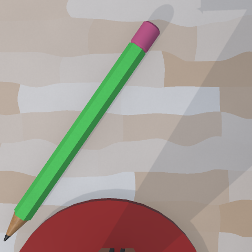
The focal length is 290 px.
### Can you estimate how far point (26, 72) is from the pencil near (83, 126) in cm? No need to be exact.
~4 centimetres

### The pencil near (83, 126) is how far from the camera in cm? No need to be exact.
~14 centimetres

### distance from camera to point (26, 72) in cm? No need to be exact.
~15 centimetres

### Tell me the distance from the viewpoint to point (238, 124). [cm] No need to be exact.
~15 centimetres

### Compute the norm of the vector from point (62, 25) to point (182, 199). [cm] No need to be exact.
~11 centimetres

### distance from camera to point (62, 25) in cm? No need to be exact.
~14 centimetres

